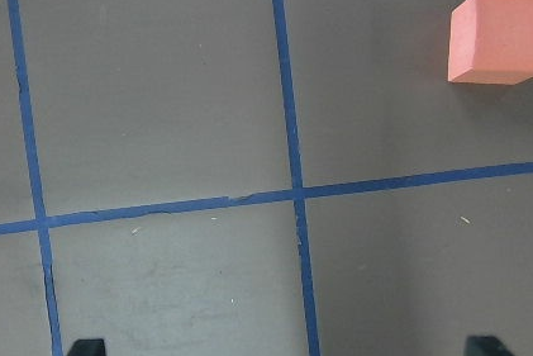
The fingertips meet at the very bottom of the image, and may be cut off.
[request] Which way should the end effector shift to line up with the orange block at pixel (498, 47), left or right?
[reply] Confirmed: right.
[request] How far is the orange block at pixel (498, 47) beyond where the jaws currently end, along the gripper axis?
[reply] Approximately 13.4 inches.
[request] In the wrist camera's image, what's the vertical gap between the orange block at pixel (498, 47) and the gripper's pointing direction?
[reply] Offset is 3.8 inches up.
